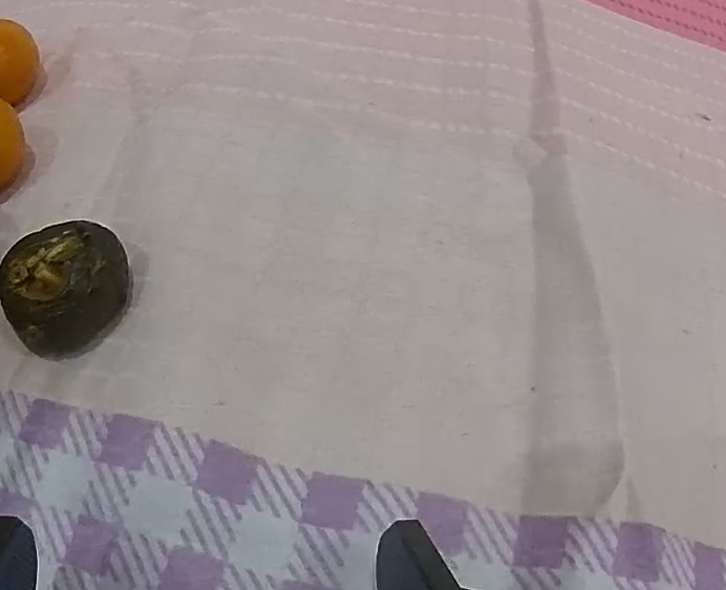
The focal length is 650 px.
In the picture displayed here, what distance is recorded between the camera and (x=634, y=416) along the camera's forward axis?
160 millimetres

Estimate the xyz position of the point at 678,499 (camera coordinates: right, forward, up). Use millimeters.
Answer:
(84, 147, -48)

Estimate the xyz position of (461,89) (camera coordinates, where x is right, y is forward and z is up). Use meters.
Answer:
(0.039, 0.230, 0.075)

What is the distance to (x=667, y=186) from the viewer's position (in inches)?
8.32

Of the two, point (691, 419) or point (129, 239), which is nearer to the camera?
point (691, 419)

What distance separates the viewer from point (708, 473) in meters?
0.152

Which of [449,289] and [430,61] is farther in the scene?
[430,61]

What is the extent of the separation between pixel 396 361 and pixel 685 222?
119 mm

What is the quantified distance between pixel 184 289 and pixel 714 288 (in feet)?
0.540

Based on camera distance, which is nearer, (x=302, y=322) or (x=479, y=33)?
(x=302, y=322)

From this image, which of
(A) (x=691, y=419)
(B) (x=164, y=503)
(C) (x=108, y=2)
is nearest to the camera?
(B) (x=164, y=503)

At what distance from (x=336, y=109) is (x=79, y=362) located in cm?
12.2

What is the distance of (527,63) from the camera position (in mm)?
244

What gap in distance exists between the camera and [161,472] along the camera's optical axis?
0.141 m

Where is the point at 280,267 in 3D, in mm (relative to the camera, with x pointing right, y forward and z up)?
(-23, 178, 8)

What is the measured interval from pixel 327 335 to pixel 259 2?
0.172 metres

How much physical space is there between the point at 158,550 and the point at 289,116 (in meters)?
0.148

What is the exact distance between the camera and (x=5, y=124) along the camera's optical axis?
181 millimetres

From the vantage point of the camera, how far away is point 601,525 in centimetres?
14.1

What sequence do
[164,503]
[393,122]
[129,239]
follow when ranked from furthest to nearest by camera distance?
1. [393,122]
2. [129,239]
3. [164,503]

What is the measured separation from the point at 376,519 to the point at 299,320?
5.6 centimetres

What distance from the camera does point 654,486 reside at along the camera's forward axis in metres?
0.149

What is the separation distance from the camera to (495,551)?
138mm
